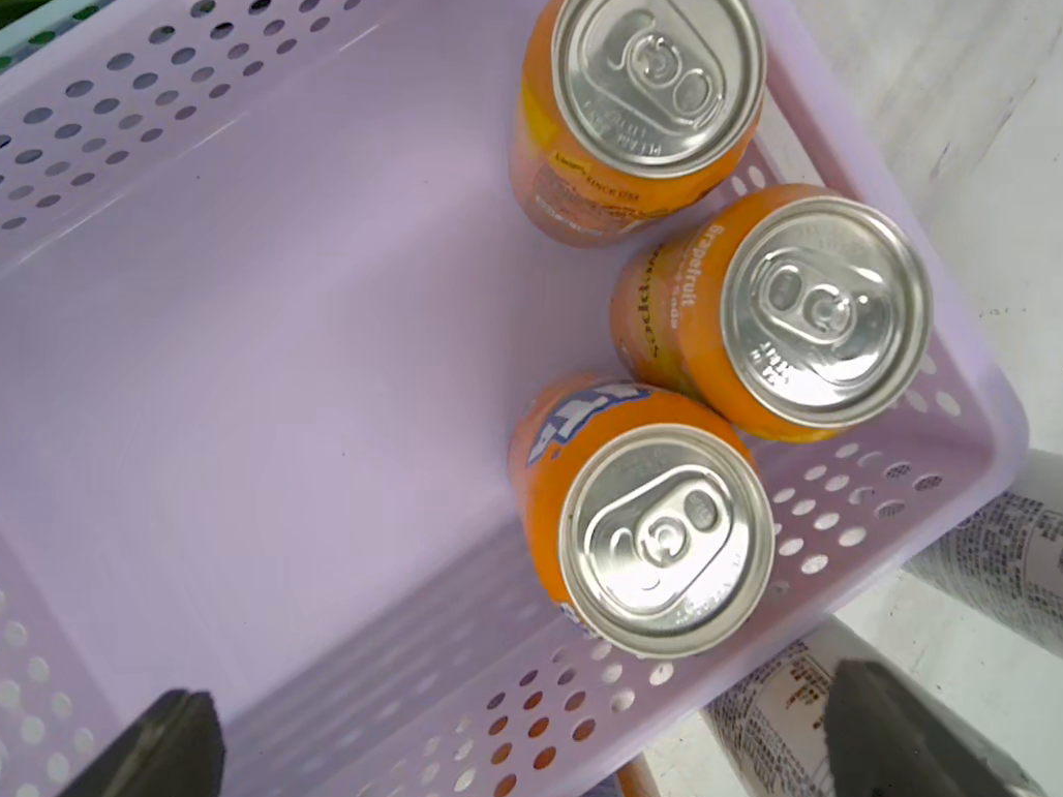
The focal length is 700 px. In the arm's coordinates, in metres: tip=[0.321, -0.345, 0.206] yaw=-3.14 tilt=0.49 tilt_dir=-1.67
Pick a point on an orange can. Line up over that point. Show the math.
Orange can: at (645, 55)
Where the gripper would land: (448, 463)
Gap right in the image ~ 0.047 m
Gap up in the image ~ 0.113 m
Image right, in the arm's axes = (cos(yaw), sin(yaw)) = (cos(-3.14), sin(-3.14)) = (-1.000, -0.002)
Image up, in the arm's axes = (-sin(yaw), cos(yaw)) = (0.002, -1.000)
Move = gap right * image right + gap up * image up = 0.047 * (-1.000, -0.002) + 0.113 * (0.002, -1.000) = (-0.047, -0.113) m
Target = tip + move = (0.321, -0.345) + (-0.047, -0.113) = (0.274, -0.458) m
Distance to move = sqrt((-0.047)**2 + (-0.113)**2) = 0.122 m
Lined up to begin with (within 0.02 m)? 0.122 >= 0.02, so no
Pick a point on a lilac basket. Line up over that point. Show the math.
Lilac basket: at (93, 404)
Where the gripper would land: (448, 463)
Gap right in the image ~ -0.138 m
Gap up in the image ~ 0.022 m
Image right, in the arm's axes = (cos(yaw), sin(yaw)) = (cos(-3.14), sin(-3.14)) = (-1.000, -0.002)
Image up, in the arm's axes = (-sin(yaw), cos(yaw)) = (0.002, -1.000)
Move = gap right * image right + gap up * image up = -0.138 * (-1.000, -0.002) + 0.022 * (0.002, -1.000) = (0.138, -0.022) m
Target = tip + move = (0.321, -0.345) + (0.138, -0.022) = (0.459, -0.367) m
Distance to move = sqrt(0.138**2 + (-0.022)**2) = 0.140 m
Lined up to begin with (within 0.02 m)? 0.140 >= 0.02, so no
